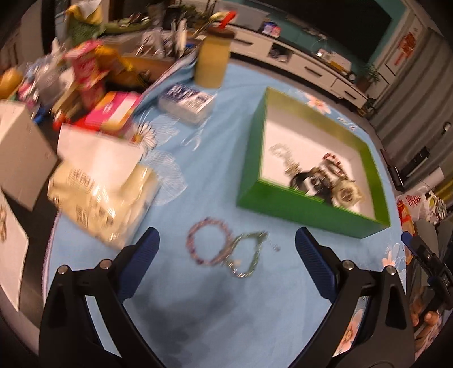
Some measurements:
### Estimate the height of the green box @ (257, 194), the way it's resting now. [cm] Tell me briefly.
Its top is 6.7 cm up.

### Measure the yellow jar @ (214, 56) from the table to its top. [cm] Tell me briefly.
Its top is 12.8 cm up.

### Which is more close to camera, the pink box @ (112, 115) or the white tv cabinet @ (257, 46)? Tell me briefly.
That's the pink box.

